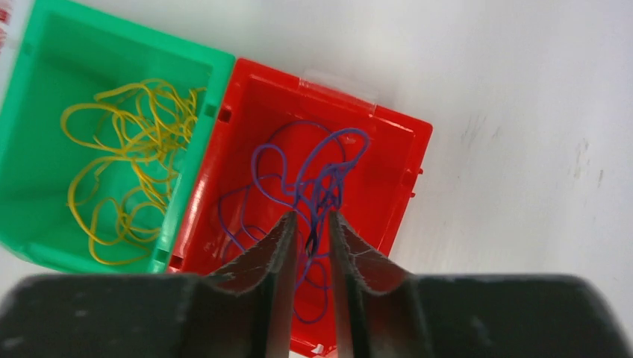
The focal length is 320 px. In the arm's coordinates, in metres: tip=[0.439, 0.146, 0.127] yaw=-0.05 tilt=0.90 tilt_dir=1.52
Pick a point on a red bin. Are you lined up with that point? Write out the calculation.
Red bin: pixel (388, 171)
Where the gripper would land if lowered vertically: (313, 202)
Error right in the picture: about 0.047 m
Error up in the picture: about 0.022 m
Picture right, in the arm's axes = (cos(yaw), sin(yaw)) = (cos(-0.05), sin(-0.05)) = (0.999, -0.050)
Picture up, in the arm's axes = (-sin(yaw), cos(yaw)) = (0.050, 0.999)
Move = error right * picture right + error up * picture up = 0.047 * (0.999, -0.050) + 0.022 * (0.050, 0.999) = (0.048, 0.020) m
Goal = tip + move = (0.439, 0.146) + (0.048, 0.020) = (0.487, 0.166) m
Distance to move = sqrt(0.048^2 + 0.020^2) = 0.052 m
Lined up (within 0.02 m)? 0.052 >= 0.02, so no
